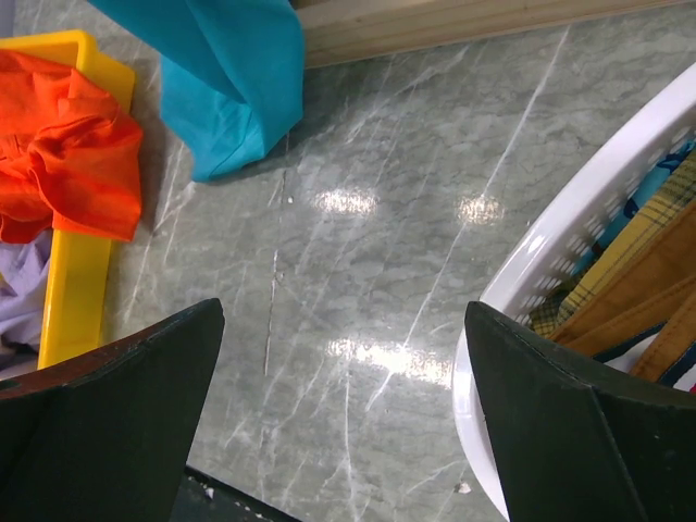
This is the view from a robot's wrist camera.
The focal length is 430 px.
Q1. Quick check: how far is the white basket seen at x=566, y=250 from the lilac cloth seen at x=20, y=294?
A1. 20.4 inches

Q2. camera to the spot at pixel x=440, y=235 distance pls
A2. 11.4 inches

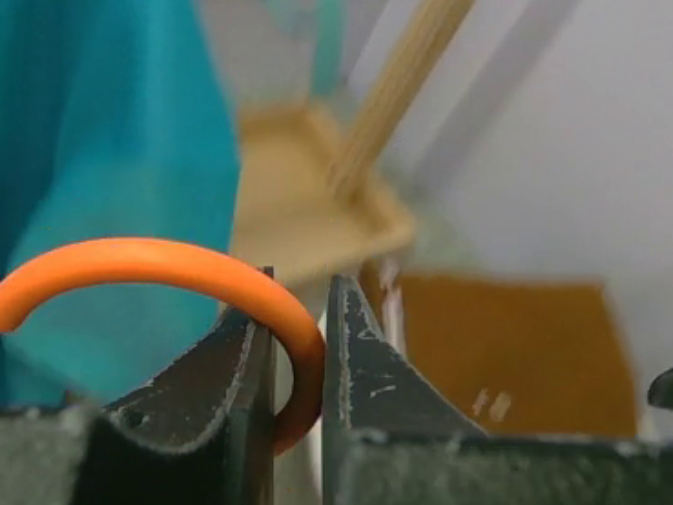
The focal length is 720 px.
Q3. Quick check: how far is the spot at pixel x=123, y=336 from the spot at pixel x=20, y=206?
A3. 4.3 inches

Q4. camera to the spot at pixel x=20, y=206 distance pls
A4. 14.8 inches

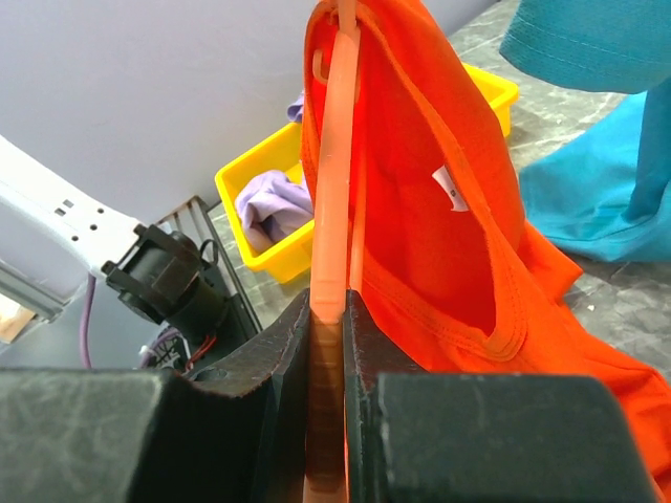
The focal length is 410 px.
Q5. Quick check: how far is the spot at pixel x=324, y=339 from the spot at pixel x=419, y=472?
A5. 3.5 inches

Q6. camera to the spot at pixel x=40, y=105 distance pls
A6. 22.2 inches

